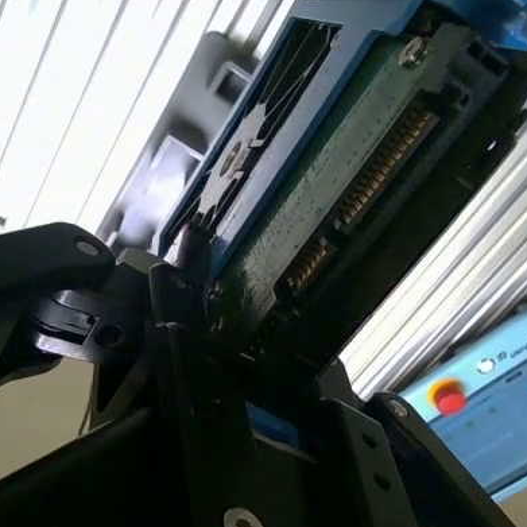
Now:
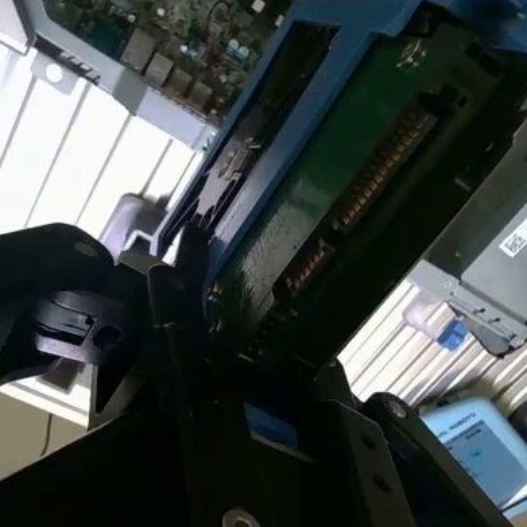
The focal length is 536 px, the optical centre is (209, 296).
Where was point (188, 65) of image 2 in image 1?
out of view
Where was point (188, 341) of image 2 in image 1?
on the gripper
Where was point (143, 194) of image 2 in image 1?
[228, 36]
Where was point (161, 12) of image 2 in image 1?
out of view
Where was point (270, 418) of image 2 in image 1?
on the gripper
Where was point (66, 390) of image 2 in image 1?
hidden
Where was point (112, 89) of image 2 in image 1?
out of view
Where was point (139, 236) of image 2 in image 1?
[227, 77]
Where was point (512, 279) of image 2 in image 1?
out of view
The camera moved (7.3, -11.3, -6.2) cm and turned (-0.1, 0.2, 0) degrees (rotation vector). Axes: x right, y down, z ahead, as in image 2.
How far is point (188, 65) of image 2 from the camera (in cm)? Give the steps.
Same point in image 1: out of view, so can't triangulate
Depth by eye ~ 41.1 cm
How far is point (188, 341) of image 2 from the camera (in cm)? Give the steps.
Same point in image 1: it moves with the camera, so can't triangulate
Depth by eye ~ 9.9 cm
